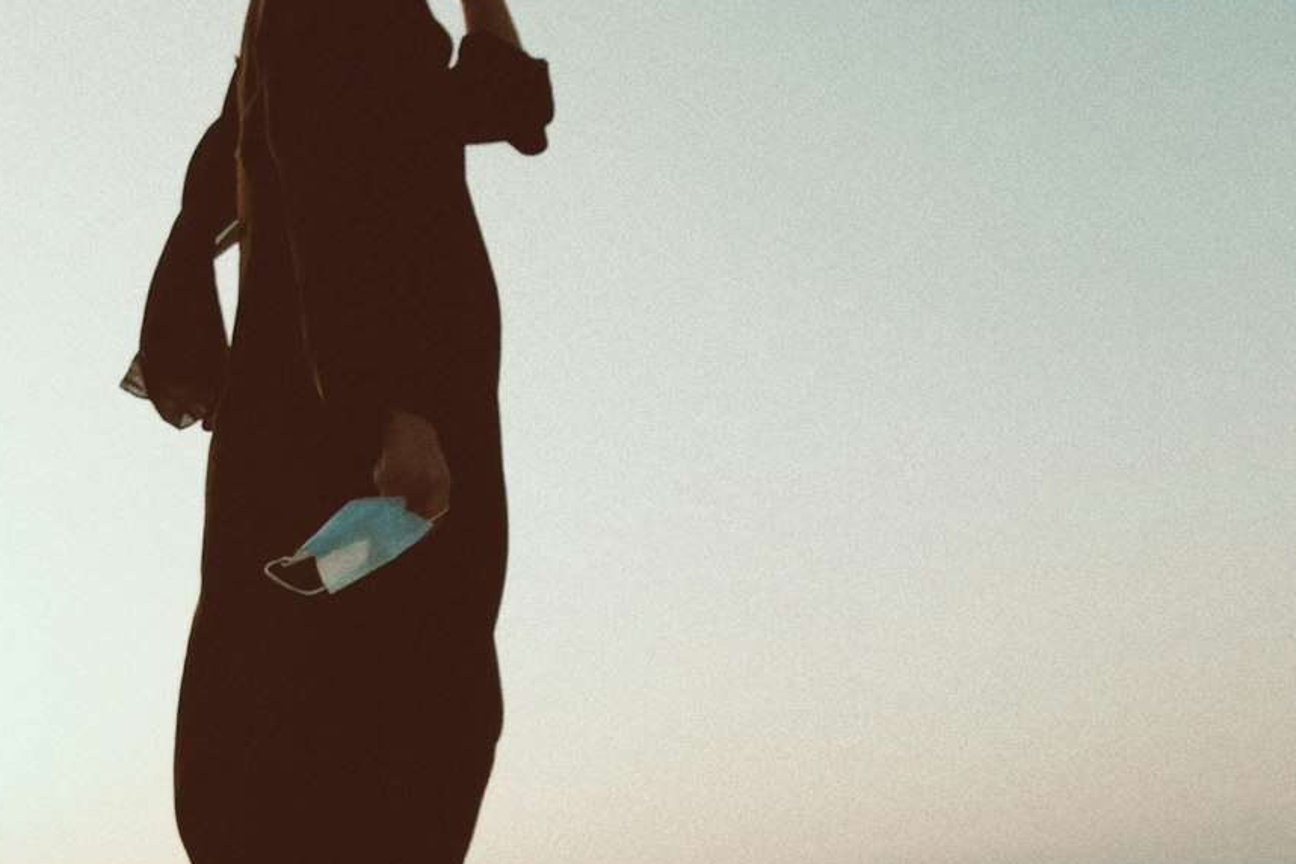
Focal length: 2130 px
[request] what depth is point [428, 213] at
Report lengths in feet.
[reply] 8.9
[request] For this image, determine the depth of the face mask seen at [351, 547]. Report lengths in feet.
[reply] 8.1
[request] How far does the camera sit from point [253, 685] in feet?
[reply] 8.8
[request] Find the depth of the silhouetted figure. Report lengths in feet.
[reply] 8.9
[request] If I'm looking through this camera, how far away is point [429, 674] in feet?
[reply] 8.9
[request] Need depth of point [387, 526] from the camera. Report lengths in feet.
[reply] 8.2
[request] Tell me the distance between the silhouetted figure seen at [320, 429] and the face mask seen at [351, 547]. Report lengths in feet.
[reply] 1.0
